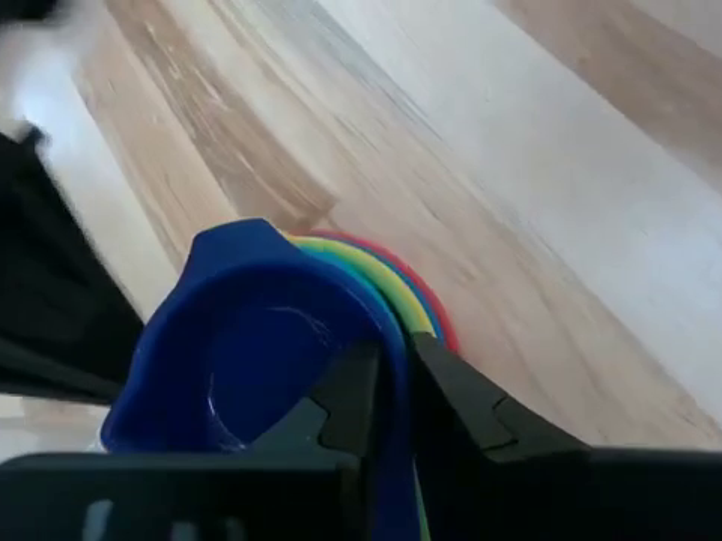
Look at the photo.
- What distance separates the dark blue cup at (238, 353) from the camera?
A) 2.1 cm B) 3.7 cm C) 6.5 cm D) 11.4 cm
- D
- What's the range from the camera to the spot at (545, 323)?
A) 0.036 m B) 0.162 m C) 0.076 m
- B
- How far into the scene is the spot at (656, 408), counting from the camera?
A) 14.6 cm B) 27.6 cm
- A
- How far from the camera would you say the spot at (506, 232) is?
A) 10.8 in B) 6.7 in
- B
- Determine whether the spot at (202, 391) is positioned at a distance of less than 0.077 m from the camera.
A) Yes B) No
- B
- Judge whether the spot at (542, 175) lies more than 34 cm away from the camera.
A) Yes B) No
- B
